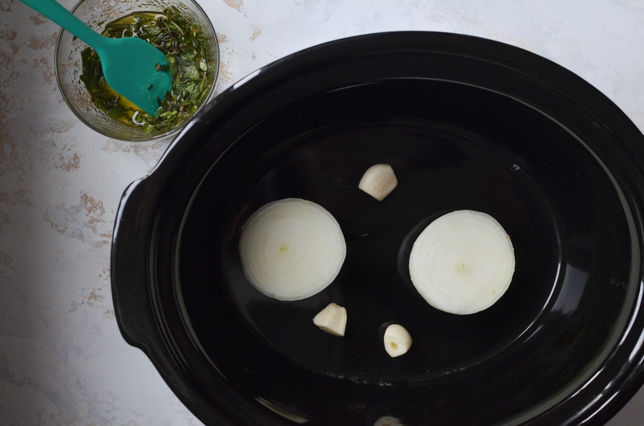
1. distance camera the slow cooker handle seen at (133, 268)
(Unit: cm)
39.3 centimetres
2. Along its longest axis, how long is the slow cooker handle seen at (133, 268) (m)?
0.104 metres
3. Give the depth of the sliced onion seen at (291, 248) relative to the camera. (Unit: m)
0.446 metres
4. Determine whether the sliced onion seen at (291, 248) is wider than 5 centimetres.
Yep
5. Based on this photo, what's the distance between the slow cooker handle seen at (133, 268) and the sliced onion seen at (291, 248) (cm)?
11.2 centimetres
